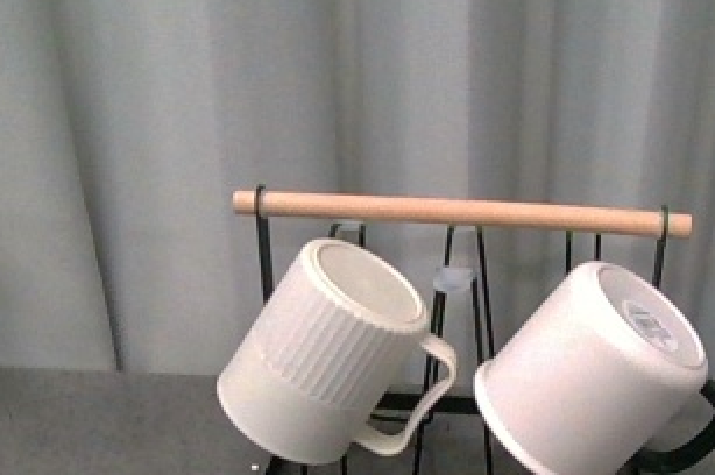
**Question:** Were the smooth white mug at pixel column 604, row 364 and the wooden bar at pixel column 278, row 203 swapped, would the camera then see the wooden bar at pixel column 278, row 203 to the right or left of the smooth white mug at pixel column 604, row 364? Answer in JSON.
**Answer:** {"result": "right"}

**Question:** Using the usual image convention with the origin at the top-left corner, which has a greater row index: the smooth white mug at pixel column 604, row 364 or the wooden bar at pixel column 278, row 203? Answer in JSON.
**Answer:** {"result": "the smooth white mug"}

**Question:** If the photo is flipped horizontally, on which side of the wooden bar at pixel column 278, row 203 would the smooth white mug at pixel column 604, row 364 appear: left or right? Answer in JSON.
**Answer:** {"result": "left"}

